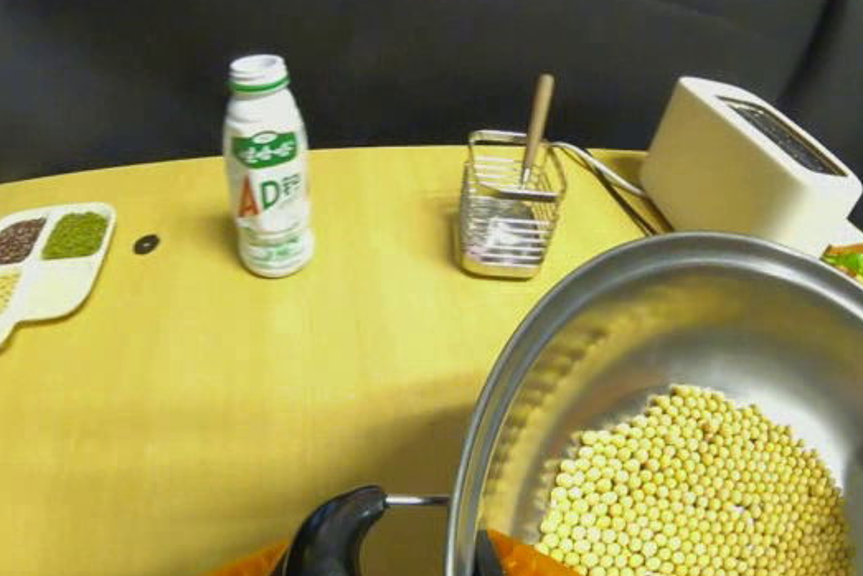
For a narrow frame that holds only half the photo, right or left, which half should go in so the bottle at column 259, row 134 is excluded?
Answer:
right
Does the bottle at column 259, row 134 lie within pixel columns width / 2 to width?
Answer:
no
